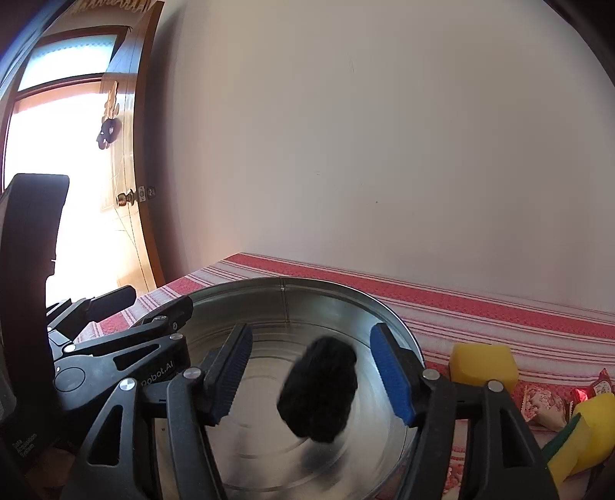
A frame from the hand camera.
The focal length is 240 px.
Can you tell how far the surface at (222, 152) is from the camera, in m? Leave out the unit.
0.566
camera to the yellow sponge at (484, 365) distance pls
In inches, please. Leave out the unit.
6.3
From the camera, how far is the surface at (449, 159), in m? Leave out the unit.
0.317
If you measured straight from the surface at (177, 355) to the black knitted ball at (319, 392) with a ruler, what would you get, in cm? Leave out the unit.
8.9
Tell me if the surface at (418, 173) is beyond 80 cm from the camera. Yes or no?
no
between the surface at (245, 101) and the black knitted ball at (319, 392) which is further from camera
surface at (245, 101)
